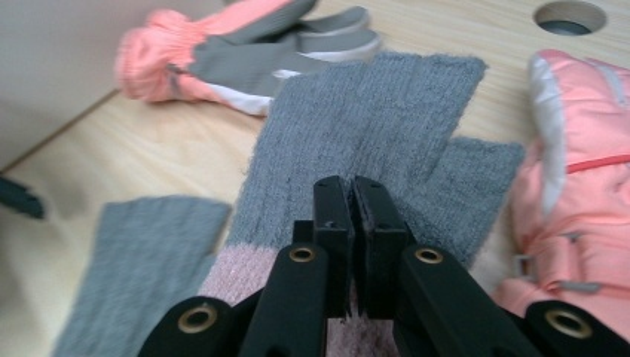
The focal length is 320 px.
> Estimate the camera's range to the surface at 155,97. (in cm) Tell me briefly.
Depth: 27.2 cm.
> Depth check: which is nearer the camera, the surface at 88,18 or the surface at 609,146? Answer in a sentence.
The surface at 609,146 is closest.
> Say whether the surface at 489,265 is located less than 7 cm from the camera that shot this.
No.
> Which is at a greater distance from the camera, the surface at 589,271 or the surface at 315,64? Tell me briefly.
Farther: the surface at 315,64
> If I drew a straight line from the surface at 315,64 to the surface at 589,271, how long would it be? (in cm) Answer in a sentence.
I'd say 19.7 cm.
